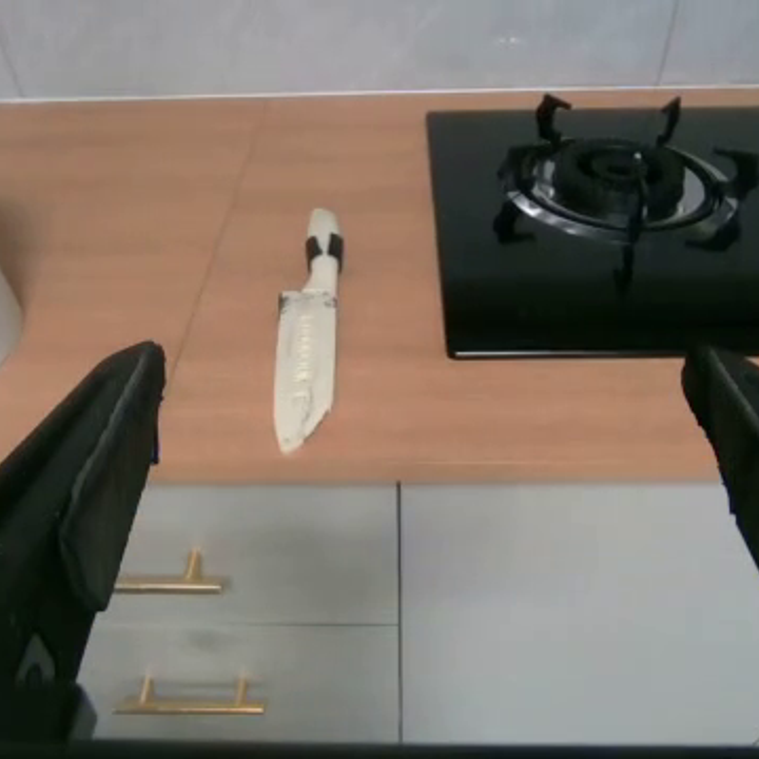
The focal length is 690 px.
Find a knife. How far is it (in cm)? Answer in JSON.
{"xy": [304, 367], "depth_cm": 45.3}
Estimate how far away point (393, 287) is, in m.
0.536
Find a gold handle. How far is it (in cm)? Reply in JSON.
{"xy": [192, 582], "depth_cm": 50.5}
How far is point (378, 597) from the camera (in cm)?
52.6
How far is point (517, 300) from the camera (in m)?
0.516
